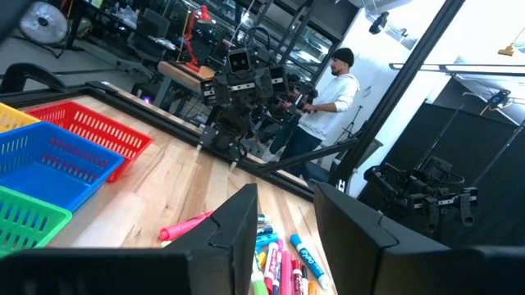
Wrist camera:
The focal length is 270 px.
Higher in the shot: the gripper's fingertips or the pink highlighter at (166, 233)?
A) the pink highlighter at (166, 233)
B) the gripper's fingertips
B
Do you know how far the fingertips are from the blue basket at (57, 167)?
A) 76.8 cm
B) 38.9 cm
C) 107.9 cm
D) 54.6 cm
B
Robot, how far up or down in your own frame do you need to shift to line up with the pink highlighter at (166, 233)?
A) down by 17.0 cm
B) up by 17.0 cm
A
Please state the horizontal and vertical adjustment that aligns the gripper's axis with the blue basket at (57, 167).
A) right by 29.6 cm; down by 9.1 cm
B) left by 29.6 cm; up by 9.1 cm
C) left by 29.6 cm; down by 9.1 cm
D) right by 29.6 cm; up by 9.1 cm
C
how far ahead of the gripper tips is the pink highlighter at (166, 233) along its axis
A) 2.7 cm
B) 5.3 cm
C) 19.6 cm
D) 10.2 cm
C
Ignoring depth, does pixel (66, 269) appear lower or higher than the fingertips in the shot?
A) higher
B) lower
B
